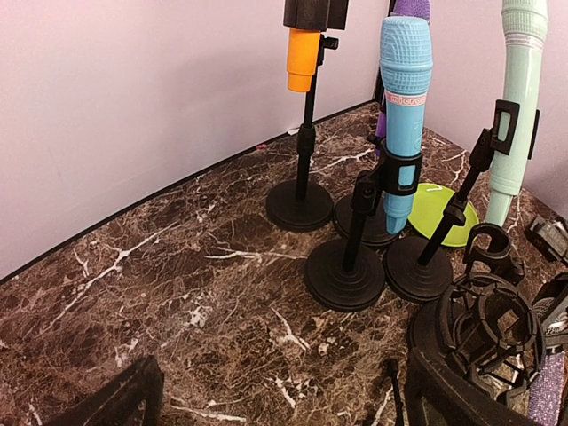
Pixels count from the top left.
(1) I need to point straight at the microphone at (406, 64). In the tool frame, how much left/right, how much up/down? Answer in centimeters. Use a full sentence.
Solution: The in-plane displacement from the gripper axis to the microphone at (406, 64) amounts to 9.5 centimeters to the right and 11.0 centimeters up.
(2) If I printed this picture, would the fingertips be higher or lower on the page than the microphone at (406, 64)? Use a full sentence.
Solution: In the picture, the fingertips appear lower than the microphone at (406, 64).
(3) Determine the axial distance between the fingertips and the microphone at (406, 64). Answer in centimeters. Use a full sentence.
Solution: Along where the gripper points, the separation between its tips and the microphone at (406, 64) is 16.3 centimeters.
